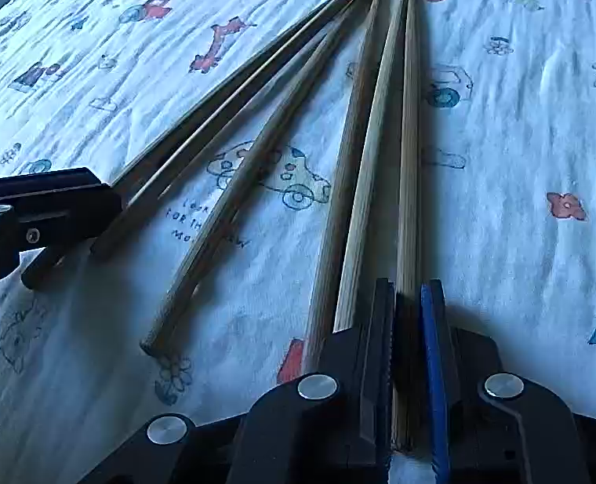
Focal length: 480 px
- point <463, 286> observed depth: 12.9 cm
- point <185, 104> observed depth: 20.9 cm
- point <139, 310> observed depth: 14.8 cm
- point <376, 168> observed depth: 15.9 cm
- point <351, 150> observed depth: 16.6 cm
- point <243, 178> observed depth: 16.7 cm
